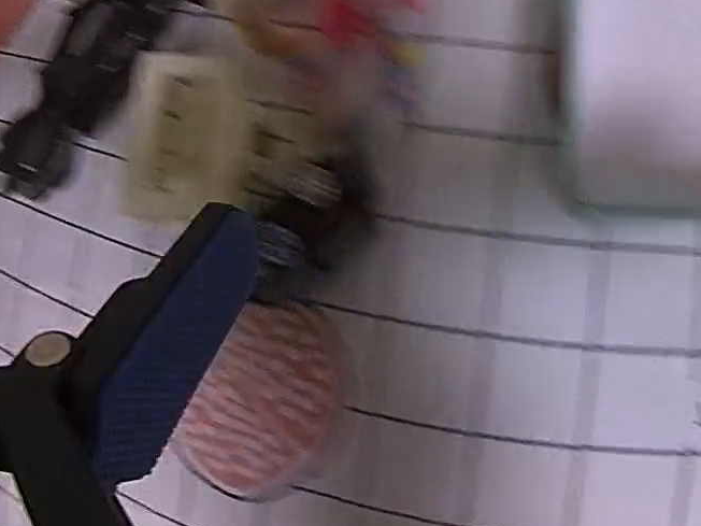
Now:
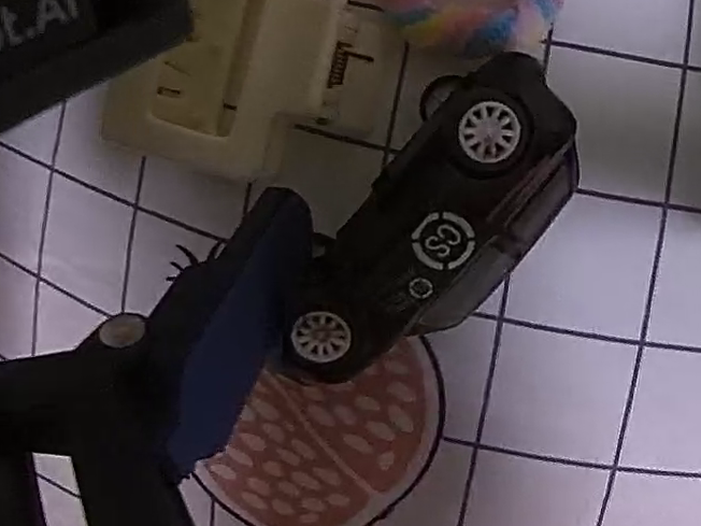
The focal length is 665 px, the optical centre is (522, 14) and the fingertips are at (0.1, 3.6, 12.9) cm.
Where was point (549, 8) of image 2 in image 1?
[396, 105]
